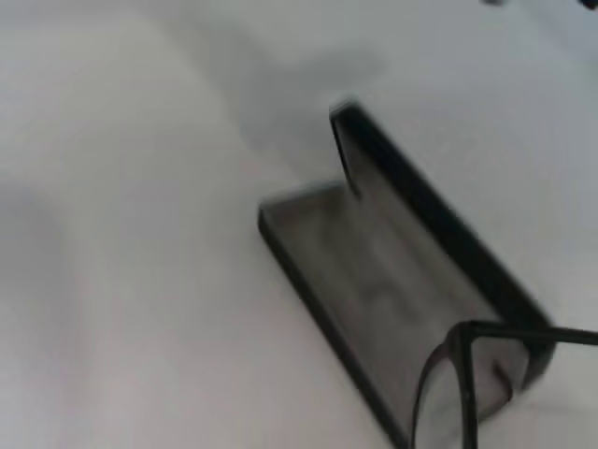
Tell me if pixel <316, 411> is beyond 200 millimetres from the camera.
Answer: Yes.
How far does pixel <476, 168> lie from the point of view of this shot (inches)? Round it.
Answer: 15 inches.
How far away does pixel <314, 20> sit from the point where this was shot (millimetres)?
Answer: 444 millimetres.
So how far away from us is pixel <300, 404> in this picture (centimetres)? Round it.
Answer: 26 centimetres.
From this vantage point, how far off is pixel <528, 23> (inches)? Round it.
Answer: 20 inches.
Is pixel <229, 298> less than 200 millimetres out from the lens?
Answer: No.
